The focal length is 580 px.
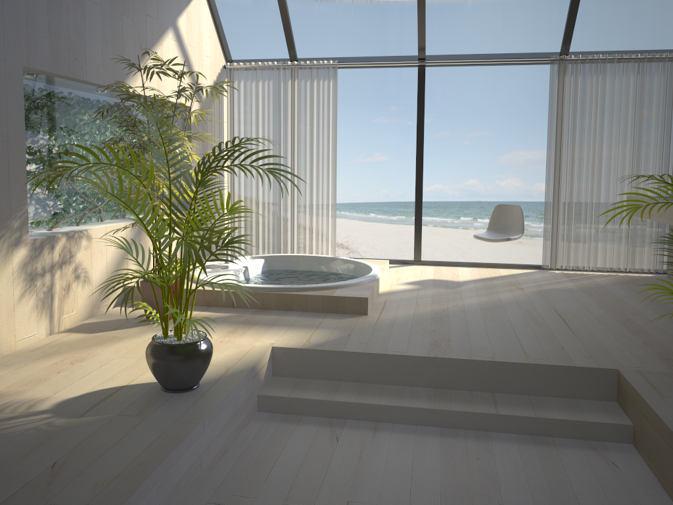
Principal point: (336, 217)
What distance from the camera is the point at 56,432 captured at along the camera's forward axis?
7.25 ft

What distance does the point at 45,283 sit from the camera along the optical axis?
345cm

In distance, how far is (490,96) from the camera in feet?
51.3

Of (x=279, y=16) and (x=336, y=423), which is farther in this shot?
(x=279, y=16)

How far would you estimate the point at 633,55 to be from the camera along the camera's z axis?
5.49 meters

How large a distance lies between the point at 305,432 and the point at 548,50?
47.8ft

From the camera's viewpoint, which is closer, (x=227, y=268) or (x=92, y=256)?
(x=92, y=256)

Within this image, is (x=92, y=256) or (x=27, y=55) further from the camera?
(x=92, y=256)

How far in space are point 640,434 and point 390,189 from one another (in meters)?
13.7

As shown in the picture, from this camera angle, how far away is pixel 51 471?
6.35 feet

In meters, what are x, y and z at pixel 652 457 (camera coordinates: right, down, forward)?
(1.34, 1.02, 2.48)

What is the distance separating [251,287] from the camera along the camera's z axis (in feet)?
13.7

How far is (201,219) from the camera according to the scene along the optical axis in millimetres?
2703

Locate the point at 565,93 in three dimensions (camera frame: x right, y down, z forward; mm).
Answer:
(2221, -1200, 5641)

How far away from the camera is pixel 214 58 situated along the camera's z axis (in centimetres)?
591

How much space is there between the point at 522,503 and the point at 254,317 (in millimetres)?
2143

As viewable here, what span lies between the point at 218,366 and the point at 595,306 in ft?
9.42

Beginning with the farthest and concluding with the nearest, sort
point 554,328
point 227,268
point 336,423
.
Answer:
point 227,268, point 554,328, point 336,423

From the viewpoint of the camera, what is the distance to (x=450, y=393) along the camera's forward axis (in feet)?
10.1

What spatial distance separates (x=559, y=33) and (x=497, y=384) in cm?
1405

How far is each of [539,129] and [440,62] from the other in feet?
34.5

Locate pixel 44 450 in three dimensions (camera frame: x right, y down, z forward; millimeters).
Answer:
(-1041, 830, 2072)

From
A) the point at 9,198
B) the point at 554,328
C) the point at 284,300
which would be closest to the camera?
the point at 9,198
